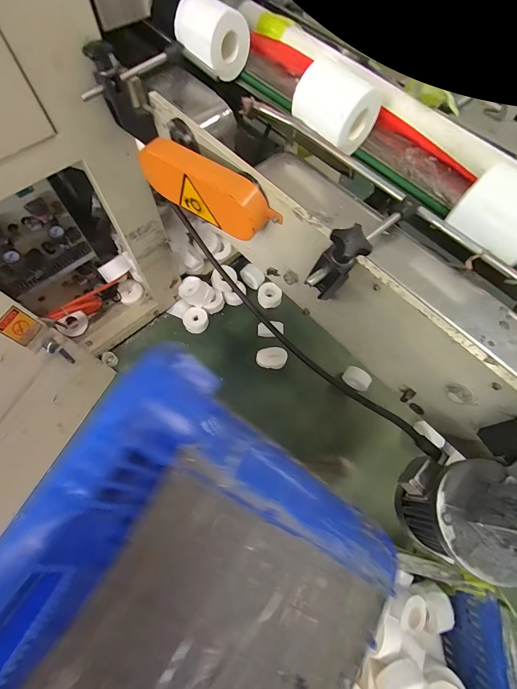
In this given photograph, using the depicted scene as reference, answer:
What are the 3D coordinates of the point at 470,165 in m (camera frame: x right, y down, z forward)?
(0.334, -0.282, 0.489)

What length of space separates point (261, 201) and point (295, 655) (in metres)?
0.573

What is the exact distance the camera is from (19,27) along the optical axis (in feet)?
1.545

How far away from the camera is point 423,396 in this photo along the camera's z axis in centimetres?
54.9

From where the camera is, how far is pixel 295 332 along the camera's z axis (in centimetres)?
127.1

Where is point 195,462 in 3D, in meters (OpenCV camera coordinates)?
(-0.059, 0.110, 0.288)

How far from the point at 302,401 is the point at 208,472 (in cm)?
90.9

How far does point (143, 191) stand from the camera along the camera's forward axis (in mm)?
781

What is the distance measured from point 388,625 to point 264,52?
1263mm

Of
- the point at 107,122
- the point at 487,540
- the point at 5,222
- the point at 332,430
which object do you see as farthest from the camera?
the point at 332,430

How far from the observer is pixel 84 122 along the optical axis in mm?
613

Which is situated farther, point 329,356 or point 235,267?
point 235,267

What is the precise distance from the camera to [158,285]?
113.3 centimetres

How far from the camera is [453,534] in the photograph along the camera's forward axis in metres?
0.434

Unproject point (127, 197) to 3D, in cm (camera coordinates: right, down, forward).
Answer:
(-32.1, -36.0, 75.9)

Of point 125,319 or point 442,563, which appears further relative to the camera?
point 125,319

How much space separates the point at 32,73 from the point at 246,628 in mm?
823

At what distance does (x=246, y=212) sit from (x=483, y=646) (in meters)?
1.024

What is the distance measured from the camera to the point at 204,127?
1.921 ft

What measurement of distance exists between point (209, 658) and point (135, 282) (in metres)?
1.121

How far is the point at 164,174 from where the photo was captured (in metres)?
0.577

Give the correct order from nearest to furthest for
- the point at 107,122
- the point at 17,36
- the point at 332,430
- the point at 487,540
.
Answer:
the point at 487,540 < the point at 17,36 < the point at 107,122 < the point at 332,430

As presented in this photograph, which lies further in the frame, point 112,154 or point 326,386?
point 326,386
